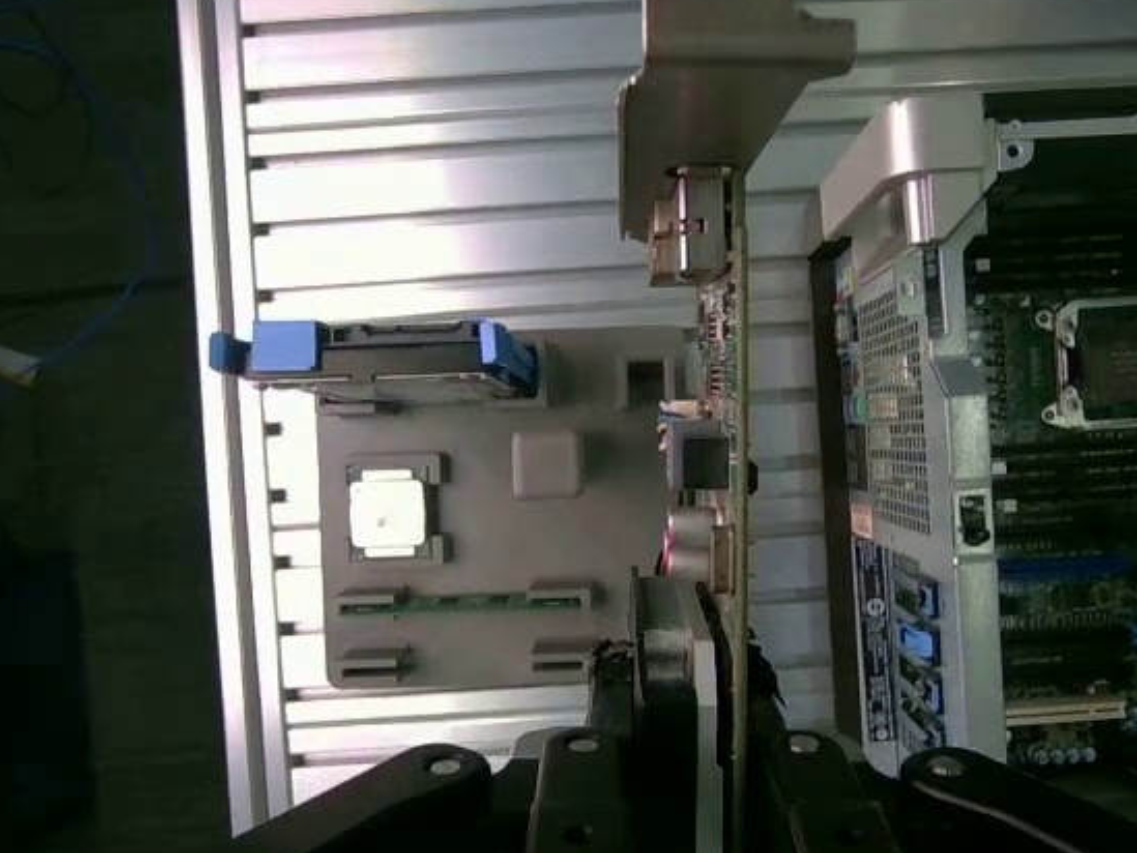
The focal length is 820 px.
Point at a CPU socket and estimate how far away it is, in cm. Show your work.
Position in the image: (1127, 350)
Opposite edges: (1118, 299), (1126, 427)
Apparent span = sqrt((1126 - 1118)^2 + (427 - 299)^2) = 128 px
Real span: about 7.4 cm
Distance = focal length * real span / apparent span = 820 * 7.4 / 128 = 47.4 cm
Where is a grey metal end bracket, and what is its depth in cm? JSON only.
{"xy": [732, 50], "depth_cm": 9.4}
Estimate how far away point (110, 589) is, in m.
1.350
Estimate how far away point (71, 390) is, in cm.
135.1
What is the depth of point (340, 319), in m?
0.487
